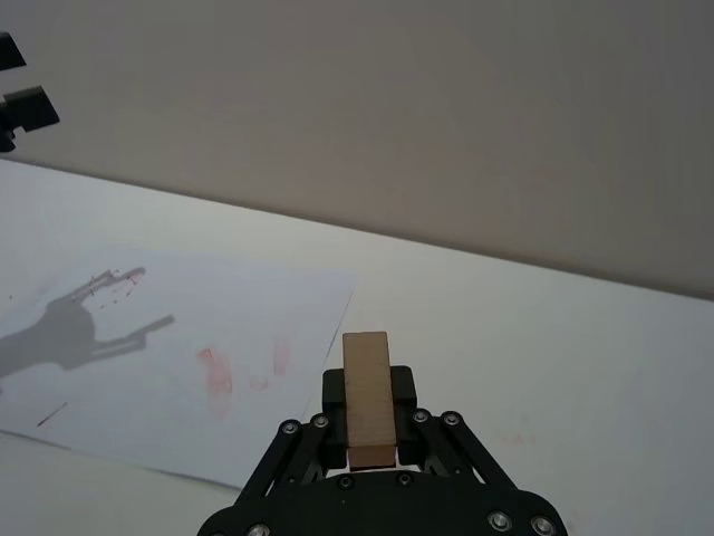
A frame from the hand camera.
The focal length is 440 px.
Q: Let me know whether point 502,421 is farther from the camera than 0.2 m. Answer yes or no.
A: yes
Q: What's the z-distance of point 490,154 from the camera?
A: 35.4 cm
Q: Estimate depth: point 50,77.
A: 46.7 cm
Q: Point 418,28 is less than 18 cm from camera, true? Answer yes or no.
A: no
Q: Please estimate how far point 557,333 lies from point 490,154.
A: 15.2 cm
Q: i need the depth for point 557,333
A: 34.4 cm
